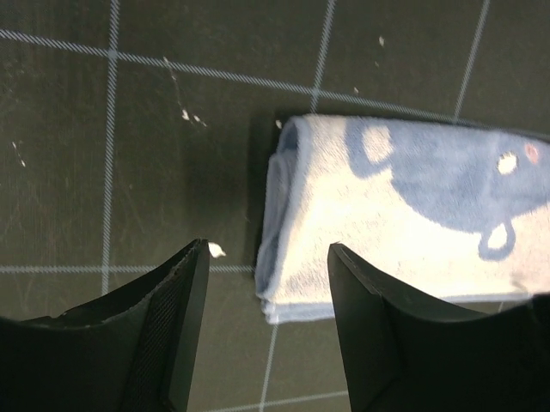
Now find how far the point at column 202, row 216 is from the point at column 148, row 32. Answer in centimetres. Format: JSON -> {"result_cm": 9.5}
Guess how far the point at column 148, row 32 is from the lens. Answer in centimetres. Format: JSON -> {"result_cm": 15.6}
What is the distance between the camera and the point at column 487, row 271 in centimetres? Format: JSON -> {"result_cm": 25.1}
